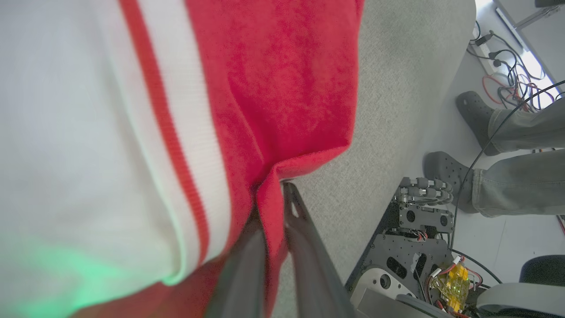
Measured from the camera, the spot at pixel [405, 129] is 0.191 m away.
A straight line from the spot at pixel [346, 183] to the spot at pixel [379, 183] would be 0.034 m long.
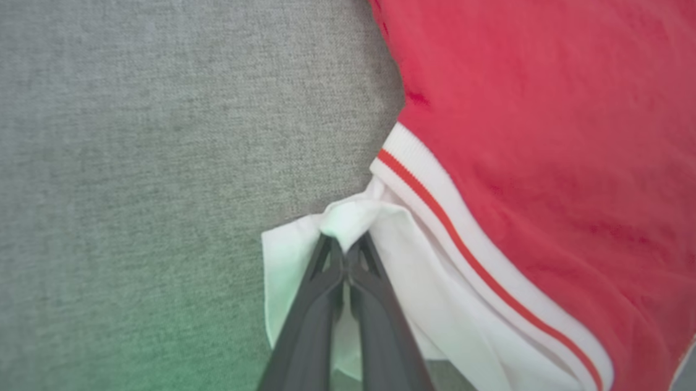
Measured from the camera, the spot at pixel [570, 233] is 0.122 m away.
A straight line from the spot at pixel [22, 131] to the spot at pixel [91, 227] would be 0.038 m long.
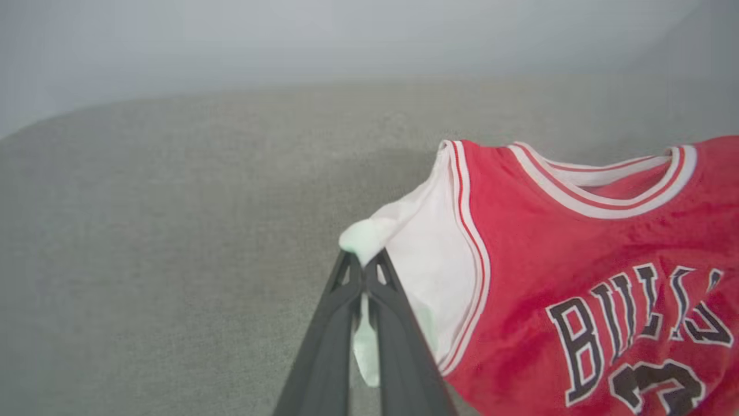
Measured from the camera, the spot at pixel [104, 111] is 0.271 m away.
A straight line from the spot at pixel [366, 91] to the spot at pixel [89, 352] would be 0.329 m long.
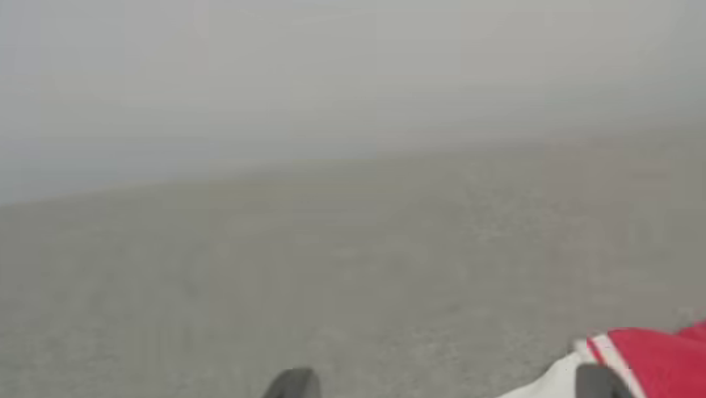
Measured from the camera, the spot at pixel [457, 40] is 0.490 m away.
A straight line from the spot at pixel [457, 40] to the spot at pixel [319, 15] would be 0.103 m long.
